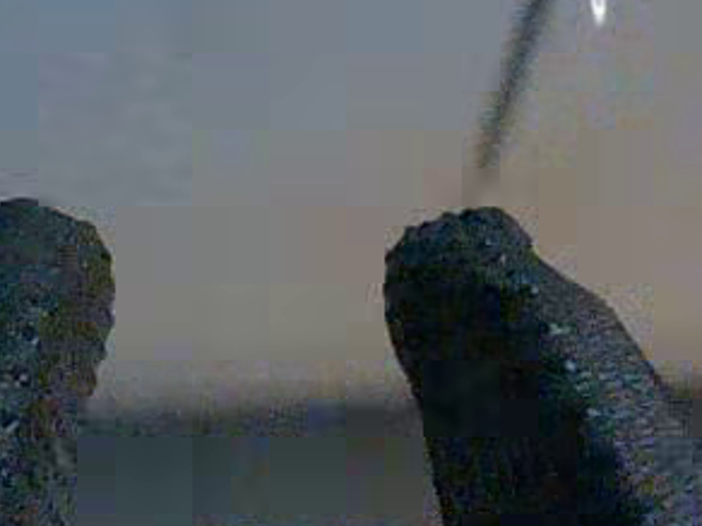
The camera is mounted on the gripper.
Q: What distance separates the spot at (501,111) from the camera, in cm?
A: 48.1cm
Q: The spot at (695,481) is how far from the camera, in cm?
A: 6.9cm
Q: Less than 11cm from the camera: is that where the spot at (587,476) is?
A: Yes
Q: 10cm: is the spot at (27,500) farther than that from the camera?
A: No
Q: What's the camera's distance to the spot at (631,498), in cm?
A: 6.7cm
